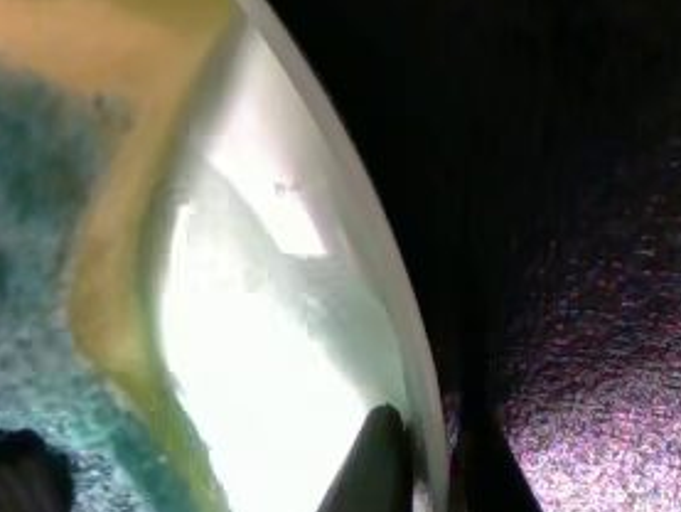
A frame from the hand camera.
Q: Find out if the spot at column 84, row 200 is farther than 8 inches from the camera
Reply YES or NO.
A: NO
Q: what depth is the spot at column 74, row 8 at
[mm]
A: roughly 93 millimeters
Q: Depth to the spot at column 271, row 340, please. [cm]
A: roughly 10.4 centimeters
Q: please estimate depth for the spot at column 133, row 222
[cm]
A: roughly 10.3 centimeters
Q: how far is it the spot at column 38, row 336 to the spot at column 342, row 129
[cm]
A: roughly 5.5 centimeters
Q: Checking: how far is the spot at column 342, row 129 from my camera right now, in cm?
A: roughly 8.9 centimeters
